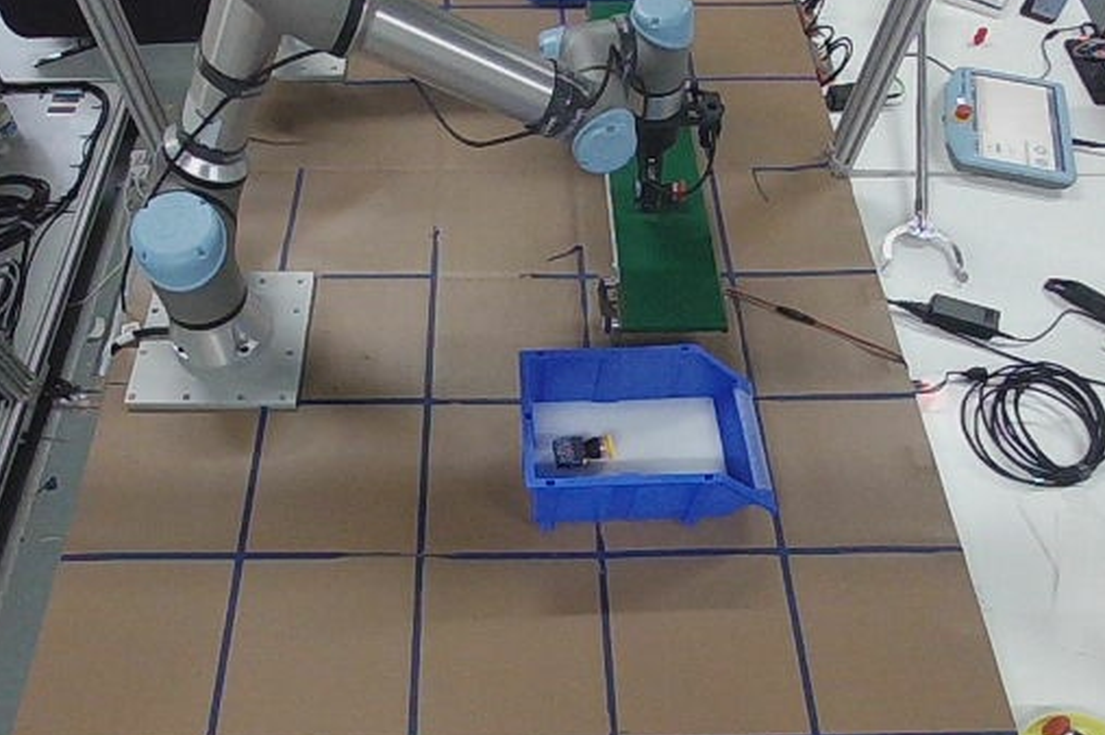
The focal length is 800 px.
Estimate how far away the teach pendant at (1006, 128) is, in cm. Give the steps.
Edge pixels: (941, 121), (1071, 135)
Real size ≈ 24.1 cm
Apparent size = sqrt((1071 - 941)^2 + (135 - 121)^2) = 131 px
Depth = focal length * real size / apparent size = 800 * 24.1 / 131 = 147.2 cm
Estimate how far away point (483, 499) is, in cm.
110.2
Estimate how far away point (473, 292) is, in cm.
128.1
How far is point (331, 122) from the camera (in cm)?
147.8
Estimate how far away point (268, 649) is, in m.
1.00
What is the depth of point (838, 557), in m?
1.05
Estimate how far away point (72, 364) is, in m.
2.19
